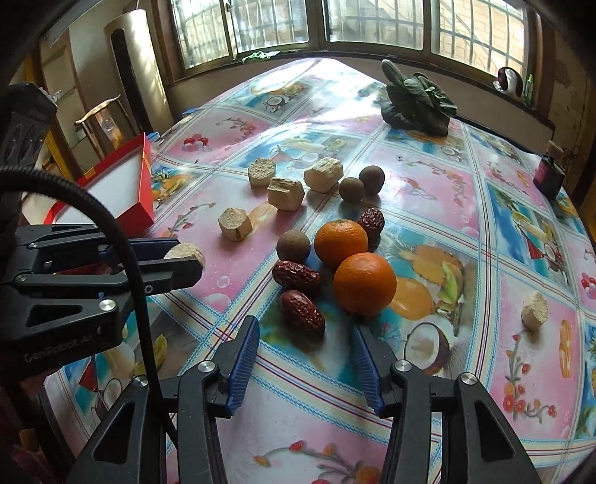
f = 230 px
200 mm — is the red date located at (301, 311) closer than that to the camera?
Yep.
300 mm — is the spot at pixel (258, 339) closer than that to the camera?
Yep.
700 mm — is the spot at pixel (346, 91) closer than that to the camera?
Yep.
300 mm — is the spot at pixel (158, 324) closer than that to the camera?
Yep.
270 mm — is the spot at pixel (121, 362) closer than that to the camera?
Yep.
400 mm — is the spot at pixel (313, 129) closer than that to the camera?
Yep.
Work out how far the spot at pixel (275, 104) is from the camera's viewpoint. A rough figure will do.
In this image, the depth of the spot at pixel (275, 104) is roughly 325 mm.
